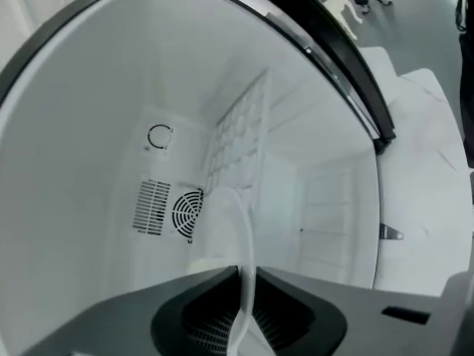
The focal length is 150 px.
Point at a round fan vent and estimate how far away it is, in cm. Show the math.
Pixel: (188, 209)
Opposite edges: (179, 232), (191, 191)
Apparent span = √((191 - 179)² + (232 - 191)²) = 43 px
Physical span ≈ 6.8 cm
Depth = focal length · physical span / apparent span = 150 · 6.8 / 43 = 23.7 cm
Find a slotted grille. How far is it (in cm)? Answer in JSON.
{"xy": [152, 205], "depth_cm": 21.0}
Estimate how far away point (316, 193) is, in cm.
35.1
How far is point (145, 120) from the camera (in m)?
0.21
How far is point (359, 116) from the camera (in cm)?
21.6
